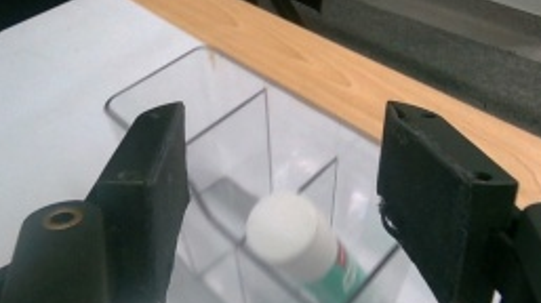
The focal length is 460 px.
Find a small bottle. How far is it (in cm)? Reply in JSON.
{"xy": [291, 240], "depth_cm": 14.8}
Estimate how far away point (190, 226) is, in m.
0.195
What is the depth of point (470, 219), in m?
0.072
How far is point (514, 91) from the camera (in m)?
1.299
